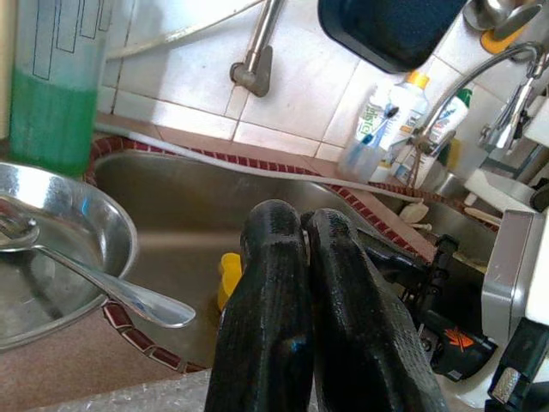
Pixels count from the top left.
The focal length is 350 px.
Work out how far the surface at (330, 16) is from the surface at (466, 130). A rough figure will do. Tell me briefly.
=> Close to 21 in.
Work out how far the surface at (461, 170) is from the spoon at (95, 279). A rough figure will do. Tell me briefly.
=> Close to 36 in.
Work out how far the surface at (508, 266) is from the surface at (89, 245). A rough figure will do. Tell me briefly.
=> Close to 10 in.
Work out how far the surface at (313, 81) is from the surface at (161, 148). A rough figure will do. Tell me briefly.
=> Close to 12 in.
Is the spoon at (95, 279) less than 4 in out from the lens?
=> No
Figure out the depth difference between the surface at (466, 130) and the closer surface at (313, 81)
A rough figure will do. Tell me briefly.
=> Just about 11 in.
